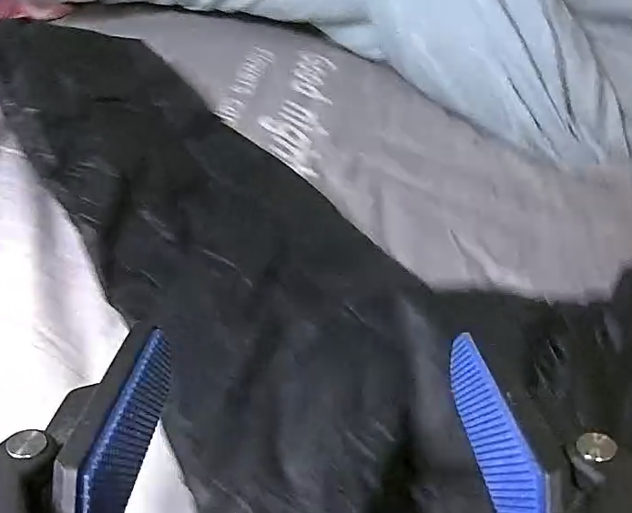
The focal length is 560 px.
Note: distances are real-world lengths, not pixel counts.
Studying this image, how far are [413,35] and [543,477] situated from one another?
0.501 m

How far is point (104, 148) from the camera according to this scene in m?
0.315

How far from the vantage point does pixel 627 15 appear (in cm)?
51.6

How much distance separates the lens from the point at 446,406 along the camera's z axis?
0.210 m

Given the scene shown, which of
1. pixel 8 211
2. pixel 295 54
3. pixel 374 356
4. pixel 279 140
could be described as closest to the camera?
pixel 374 356

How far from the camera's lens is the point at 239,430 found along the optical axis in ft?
0.741

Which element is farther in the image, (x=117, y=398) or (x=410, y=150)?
(x=410, y=150)

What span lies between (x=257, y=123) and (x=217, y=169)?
0.098 meters

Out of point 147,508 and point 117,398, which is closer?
point 117,398

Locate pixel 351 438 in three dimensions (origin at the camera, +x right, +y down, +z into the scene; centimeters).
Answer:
(1.5, 7.6, 22.5)

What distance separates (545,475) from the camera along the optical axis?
7.2 cm

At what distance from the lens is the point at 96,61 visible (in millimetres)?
355

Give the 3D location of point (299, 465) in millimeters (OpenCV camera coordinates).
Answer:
(-6, 85, 217)

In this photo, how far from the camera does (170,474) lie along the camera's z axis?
0.220 m

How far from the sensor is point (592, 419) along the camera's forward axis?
237 millimetres

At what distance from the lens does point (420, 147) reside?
0.492m

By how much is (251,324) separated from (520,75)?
35.7cm

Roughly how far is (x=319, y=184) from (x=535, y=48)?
0.247m

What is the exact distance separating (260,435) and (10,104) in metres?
0.244

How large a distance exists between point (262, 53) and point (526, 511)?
527 mm

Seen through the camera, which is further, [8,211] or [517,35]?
[517,35]

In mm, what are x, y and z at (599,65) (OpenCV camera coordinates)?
(310, -199, 527)

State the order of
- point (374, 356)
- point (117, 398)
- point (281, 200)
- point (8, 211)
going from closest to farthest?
point (117, 398) → point (374, 356) → point (8, 211) → point (281, 200)
